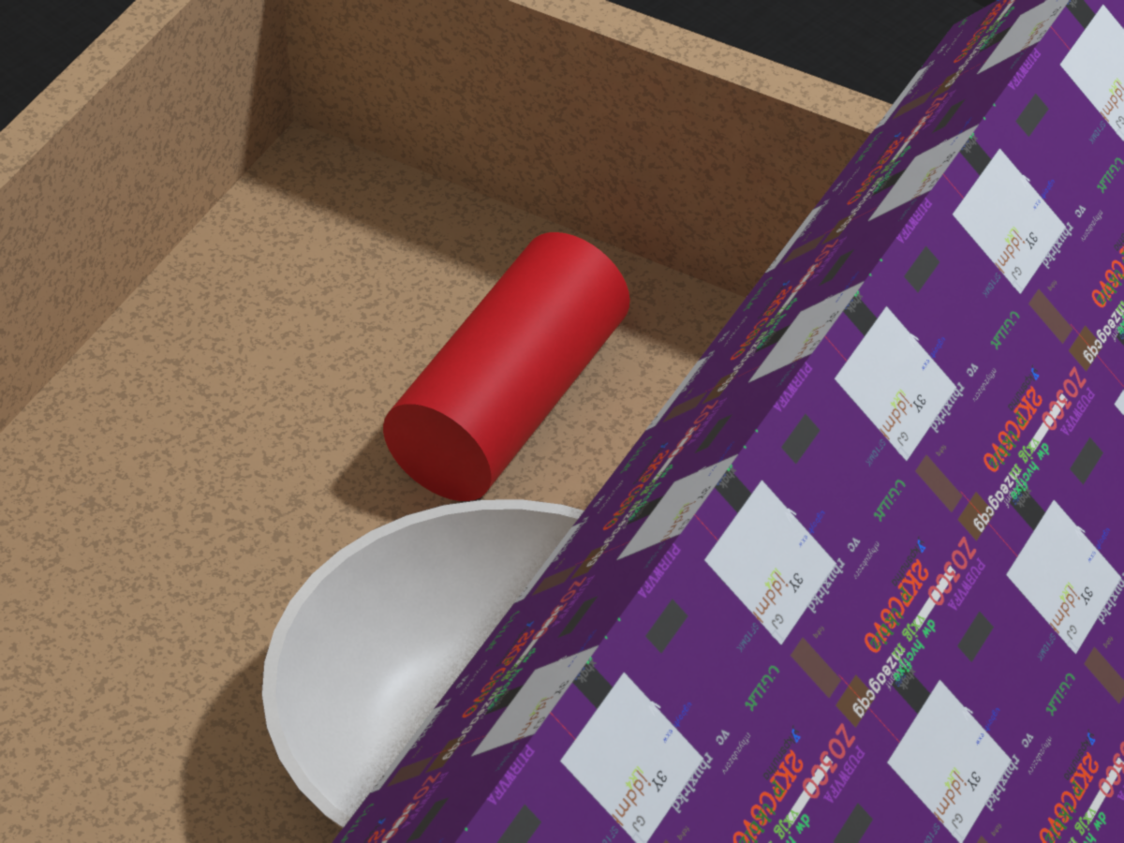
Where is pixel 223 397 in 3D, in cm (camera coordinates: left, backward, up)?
(8.7, -85.4, 0.6)

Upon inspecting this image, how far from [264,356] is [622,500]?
0.822ft

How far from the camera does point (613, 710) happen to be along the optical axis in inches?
22.44

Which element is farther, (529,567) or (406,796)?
(529,567)

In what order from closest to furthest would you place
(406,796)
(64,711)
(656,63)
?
(406,796) < (64,711) < (656,63)

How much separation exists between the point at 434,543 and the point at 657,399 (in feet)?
0.30

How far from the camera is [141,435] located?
33.29 inches

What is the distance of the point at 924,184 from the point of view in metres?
0.66

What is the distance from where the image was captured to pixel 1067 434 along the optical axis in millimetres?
653

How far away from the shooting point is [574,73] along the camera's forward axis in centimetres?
85.6

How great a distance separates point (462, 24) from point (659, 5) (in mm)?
115

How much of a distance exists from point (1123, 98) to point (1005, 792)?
15.8 cm

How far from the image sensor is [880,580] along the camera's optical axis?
2.014 ft

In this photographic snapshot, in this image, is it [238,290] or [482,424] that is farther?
[238,290]

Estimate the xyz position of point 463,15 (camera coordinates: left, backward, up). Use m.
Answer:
(0.026, -0.863, 0.105)

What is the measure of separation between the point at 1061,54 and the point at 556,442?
0.679ft

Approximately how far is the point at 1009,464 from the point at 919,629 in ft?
0.15

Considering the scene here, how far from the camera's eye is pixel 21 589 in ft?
2.66

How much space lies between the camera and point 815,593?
23.77 inches

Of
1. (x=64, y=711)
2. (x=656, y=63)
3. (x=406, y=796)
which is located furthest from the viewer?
(x=656, y=63)

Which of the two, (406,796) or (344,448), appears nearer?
(406,796)

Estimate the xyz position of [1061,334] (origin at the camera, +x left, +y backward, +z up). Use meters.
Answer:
(-0.099, -0.660, 0.017)

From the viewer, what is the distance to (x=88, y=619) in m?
0.80
